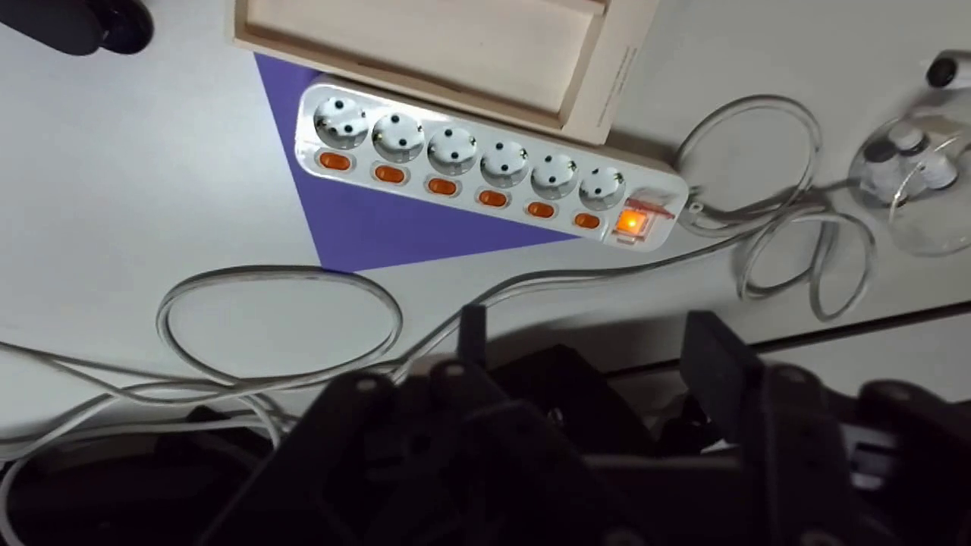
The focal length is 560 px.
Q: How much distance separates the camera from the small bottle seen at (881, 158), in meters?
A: About 0.492 meters
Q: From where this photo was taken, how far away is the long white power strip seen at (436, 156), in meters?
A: About 0.443 meters
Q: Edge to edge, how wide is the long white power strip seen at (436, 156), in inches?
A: About 2.9 inches
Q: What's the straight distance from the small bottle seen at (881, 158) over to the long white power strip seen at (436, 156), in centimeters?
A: About 39.2 centimeters
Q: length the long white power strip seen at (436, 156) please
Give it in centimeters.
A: About 30.4 centimeters
